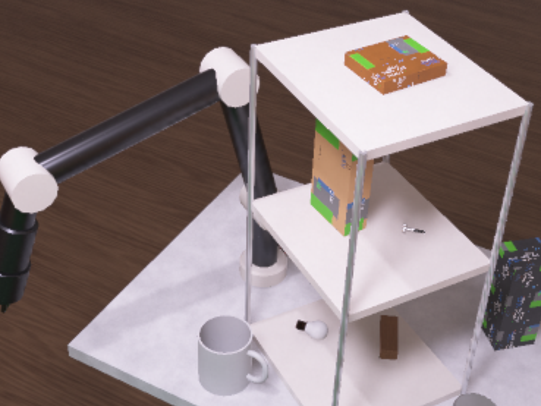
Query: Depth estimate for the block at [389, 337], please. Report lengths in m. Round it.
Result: Approximately 1.6 metres.
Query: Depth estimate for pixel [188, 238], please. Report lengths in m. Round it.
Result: Approximately 1.8 metres.
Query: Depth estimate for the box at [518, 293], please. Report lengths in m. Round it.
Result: Approximately 1.5 metres.
